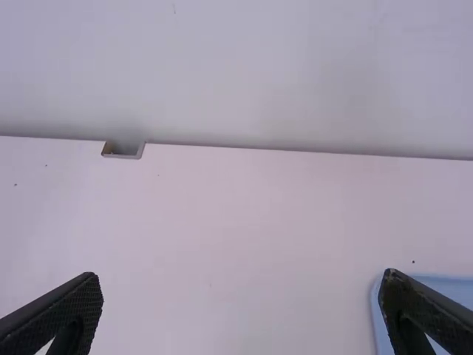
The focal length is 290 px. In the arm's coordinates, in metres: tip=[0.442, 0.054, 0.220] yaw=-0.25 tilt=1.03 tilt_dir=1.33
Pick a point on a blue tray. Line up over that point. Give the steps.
Blue tray: at (457, 288)
Going straight down, the gripper lands at: (245, 345)
Gap right in the image ≈ 0.247 m
Gap up in the image ≈ 0.054 m
Image right, in the arm's axes = (cos(yaw), sin(yaw)) = (cos(-0.25), sin(-0.25)) = (0.969, -0.247)
Image up, in the arm's axes = (-sin(yaw), cos(yaw)) = (0.247, 0.969)
Move = gap right × image right + gap up × image up = 0.247 × (0.969, -0.247) + 0.054 × (0.247, 0.969) = (0.253, -0.009) m
Target = tip + move = (0.442, 0.054) + (0.253, -0.009) = (0.695, 0.045) m
Length of the move = √(0.253² + (-0.009)²) = 0.253 m
Lined up to begin with (within 0.02 m)? 0.253 ≥ 0.02, so no
